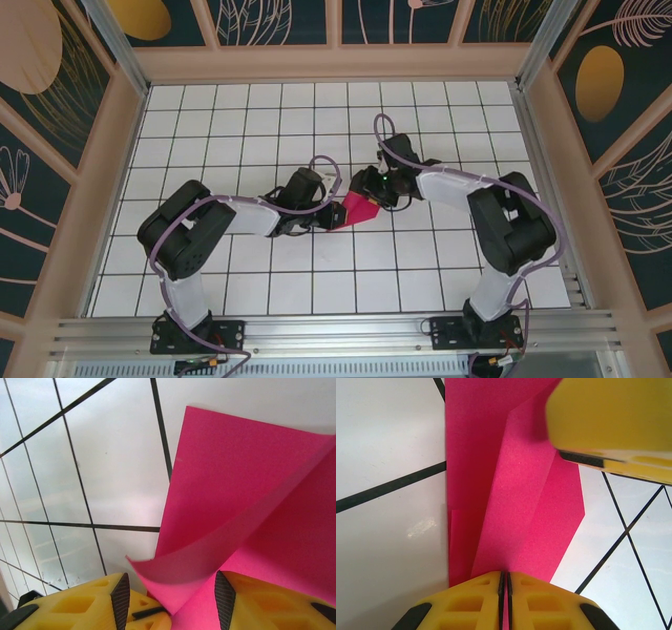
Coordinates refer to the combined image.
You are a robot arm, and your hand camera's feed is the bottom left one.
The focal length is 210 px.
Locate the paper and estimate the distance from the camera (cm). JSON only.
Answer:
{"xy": [236, 478], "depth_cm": 9.8}

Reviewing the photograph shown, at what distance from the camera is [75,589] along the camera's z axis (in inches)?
2.90

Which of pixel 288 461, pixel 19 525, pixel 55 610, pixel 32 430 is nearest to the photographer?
pixel 55 610

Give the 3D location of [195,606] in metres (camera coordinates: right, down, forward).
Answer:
(0.018, 0.066, 0.136)

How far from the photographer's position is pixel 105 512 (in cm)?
17.2

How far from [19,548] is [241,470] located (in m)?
0.416

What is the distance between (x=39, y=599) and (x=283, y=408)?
0.368 ft

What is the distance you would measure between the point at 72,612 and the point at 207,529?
0.244 ft

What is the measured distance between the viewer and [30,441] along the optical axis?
0.736 feet

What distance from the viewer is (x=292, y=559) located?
9.2 centimetres

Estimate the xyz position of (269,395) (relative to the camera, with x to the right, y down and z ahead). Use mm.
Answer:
(40, -44, 81)

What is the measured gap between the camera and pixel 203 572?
112 millimetres

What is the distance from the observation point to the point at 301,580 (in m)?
0.091

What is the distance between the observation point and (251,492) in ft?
0.312

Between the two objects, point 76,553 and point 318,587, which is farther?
point 76,553

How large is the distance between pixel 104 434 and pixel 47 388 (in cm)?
8.2

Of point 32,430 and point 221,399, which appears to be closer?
point 221,399

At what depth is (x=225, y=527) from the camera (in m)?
0.104
